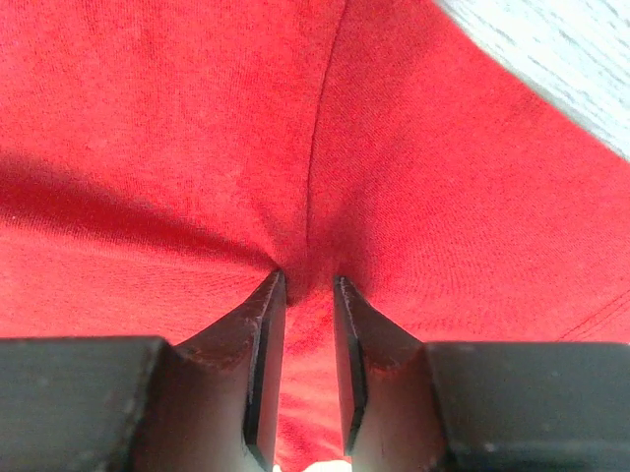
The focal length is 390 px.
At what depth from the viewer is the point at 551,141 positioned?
0.126 meters

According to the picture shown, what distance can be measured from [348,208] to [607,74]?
9.1 cm

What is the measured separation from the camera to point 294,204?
13.8cm

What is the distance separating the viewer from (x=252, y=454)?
0.264ft

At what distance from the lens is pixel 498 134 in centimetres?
12.6

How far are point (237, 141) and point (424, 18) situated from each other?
0.218 feet

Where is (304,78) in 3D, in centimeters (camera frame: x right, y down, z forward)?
(-0.4, -4.8, 11.7)

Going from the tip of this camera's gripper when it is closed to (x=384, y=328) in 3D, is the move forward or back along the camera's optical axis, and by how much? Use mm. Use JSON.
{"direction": "back", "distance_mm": 59}

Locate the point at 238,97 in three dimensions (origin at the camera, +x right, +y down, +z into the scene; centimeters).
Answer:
(-2.4, -4.3, 11.9)

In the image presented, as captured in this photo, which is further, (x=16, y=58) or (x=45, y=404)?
(x=16, y=58)

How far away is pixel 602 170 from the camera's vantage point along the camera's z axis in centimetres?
13.1

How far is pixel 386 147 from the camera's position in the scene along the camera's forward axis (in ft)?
0.418

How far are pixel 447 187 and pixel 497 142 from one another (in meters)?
0.021

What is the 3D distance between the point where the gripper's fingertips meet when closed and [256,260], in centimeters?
2.2

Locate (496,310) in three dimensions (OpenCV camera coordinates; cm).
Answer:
(7.8, 3.2, 16.6)

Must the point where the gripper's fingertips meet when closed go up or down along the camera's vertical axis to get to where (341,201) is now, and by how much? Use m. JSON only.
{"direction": "up", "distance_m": 0.030}

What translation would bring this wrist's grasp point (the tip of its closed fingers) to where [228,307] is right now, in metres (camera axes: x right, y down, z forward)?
(-0.034, 0.012, 0.012)

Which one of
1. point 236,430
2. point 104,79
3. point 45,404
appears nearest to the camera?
point 45,404

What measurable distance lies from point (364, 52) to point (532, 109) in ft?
0.185

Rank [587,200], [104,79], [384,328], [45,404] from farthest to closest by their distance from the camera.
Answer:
[587,200], [104,79], [384,328], [45,404]

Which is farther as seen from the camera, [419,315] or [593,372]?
[419,315]

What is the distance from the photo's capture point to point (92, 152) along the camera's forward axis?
0.127m

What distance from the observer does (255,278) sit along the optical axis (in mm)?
154

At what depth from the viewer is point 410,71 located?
0.115 m

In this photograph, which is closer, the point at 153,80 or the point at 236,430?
the point at 236,430

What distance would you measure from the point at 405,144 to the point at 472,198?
0.109 feet

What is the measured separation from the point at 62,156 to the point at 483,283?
0.535 ft
